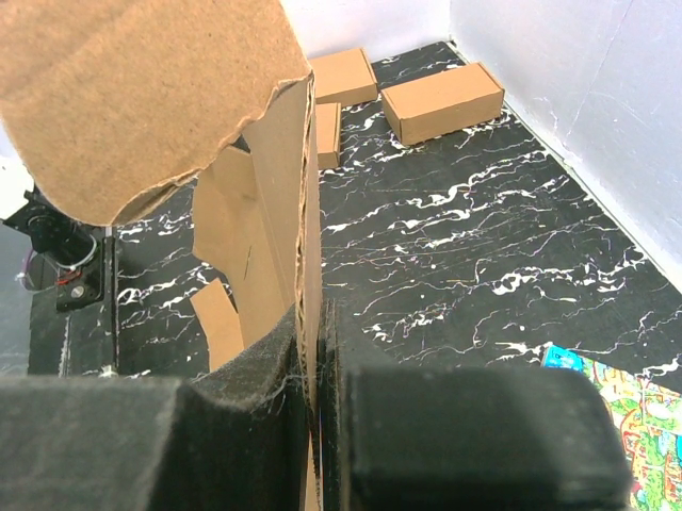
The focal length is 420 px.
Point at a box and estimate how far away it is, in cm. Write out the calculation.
Pixel: (441, 103)
Edge pixels: (388, 119), (501, 86)
Size in pixels = √((501 - 388)² + (119 - 86)²) = 118 px
Actual size ≈ 19.0 cm
Distance from the camera = focal length × actual size / size in pixels = 420 × 19.0 / 118 = 67.6 cm
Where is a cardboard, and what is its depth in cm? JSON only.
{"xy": [327, 114], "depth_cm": 73.7}
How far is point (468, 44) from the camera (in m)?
0.828
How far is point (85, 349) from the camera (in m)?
0.579
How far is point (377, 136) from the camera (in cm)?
73.3
